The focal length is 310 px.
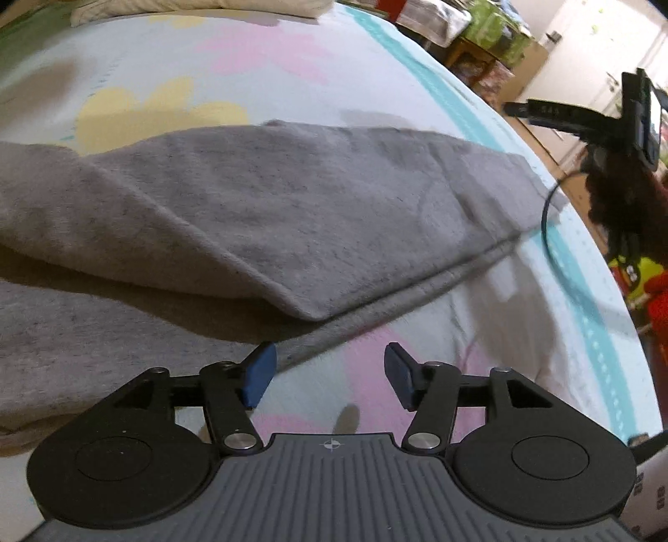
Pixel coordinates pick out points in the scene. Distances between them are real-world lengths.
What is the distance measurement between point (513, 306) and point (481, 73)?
198.6 centimetres

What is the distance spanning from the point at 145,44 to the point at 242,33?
0.173 m

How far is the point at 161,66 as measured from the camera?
277 millimetres

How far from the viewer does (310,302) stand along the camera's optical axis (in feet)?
0.548

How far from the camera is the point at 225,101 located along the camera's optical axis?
0.267 m

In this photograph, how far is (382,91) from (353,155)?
0.760 ft

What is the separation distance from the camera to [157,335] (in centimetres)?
13.8

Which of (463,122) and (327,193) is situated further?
(463,122)

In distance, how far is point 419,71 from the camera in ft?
1.770

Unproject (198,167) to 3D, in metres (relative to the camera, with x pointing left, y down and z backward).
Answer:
(0.085, -0.072, -0.180)

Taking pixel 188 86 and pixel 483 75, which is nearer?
pixel 188 86

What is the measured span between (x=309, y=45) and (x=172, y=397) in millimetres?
573

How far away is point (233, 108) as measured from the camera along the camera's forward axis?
0.860ft

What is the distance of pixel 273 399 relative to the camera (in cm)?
14.4

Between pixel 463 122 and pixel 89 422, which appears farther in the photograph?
pixel 463 122

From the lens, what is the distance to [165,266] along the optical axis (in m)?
0.133

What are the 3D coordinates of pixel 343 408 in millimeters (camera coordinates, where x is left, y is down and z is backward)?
(-7, 67, -153)
